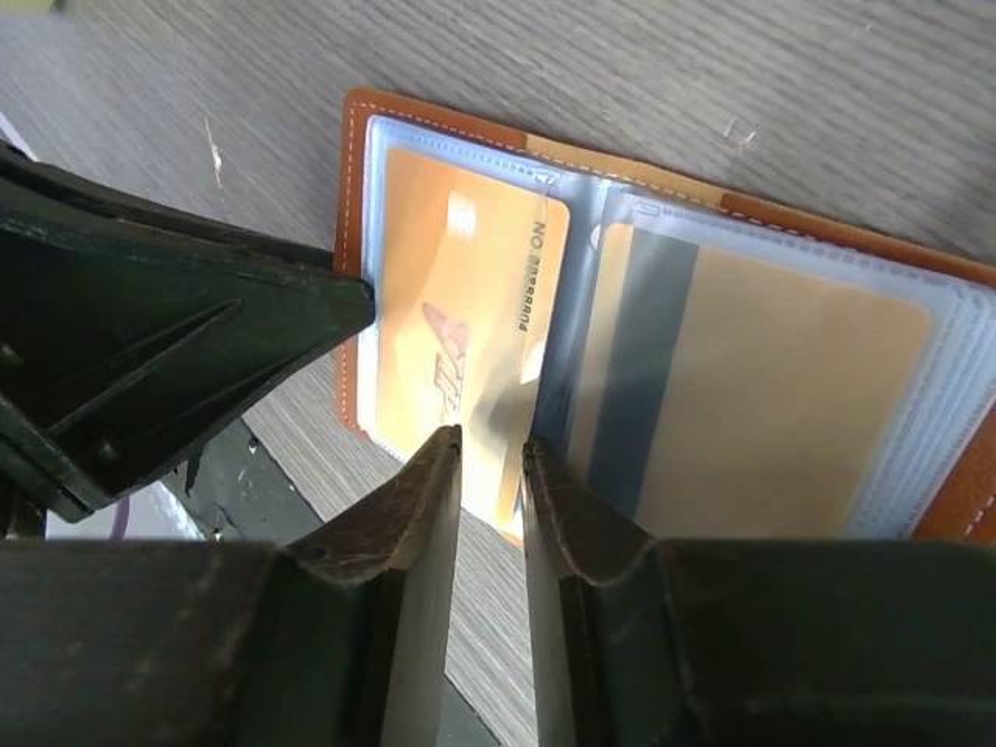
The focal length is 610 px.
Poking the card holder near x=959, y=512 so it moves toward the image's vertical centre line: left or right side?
right
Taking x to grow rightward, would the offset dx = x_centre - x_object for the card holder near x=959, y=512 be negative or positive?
negative
